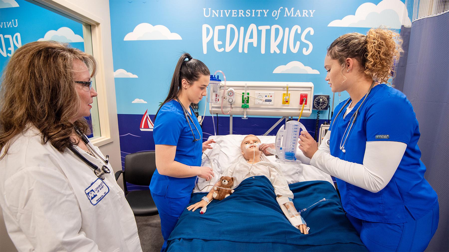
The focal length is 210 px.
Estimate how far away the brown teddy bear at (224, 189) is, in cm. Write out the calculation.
Edges: (221, 176), (221, 200)
Physical size: about 18.9 cm
Size in pixels = 200 - 176 = 24 px
Depth = focal length * physical size / size in pixels = 210 * 18.9 / 24 = 165.4 cm
